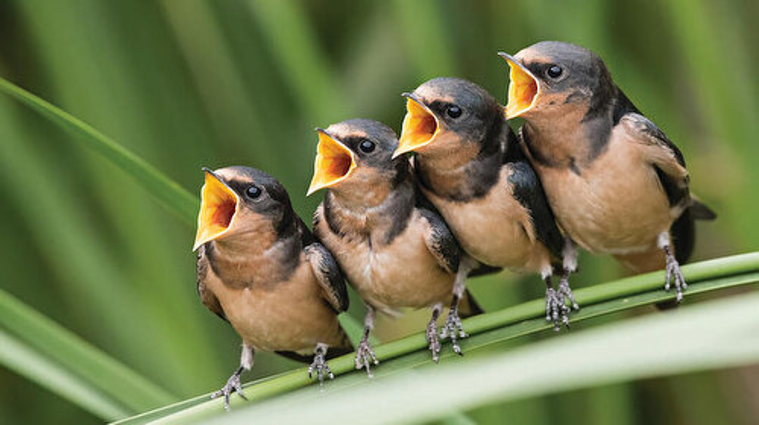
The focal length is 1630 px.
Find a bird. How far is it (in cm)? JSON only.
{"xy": [603, 160], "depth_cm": 53.9}
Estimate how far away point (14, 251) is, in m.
0.727
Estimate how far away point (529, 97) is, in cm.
52.8
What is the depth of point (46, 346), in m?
0.498
